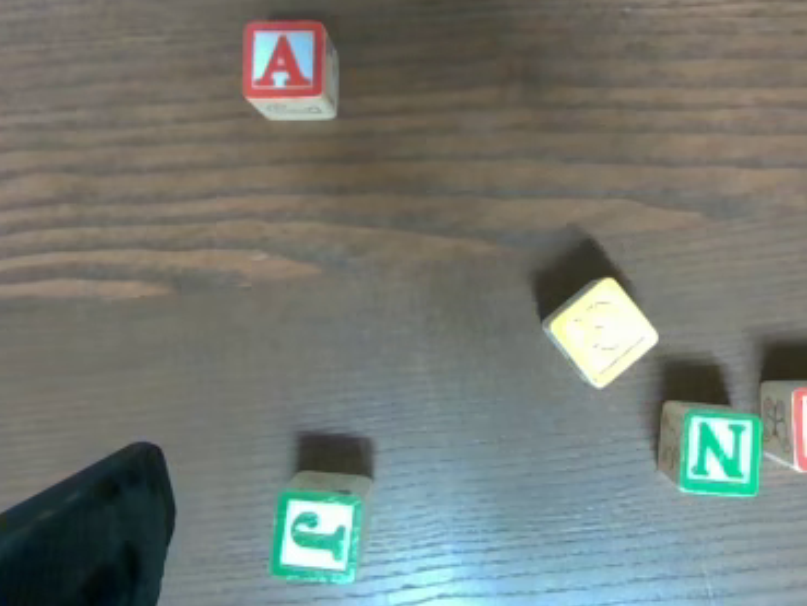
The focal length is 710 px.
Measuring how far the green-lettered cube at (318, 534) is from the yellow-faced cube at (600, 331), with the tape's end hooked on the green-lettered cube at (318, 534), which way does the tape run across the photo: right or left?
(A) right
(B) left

(A)

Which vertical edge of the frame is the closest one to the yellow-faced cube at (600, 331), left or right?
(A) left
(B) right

(B)

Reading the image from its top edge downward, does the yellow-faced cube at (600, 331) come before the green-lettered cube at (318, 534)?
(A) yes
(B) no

(A)

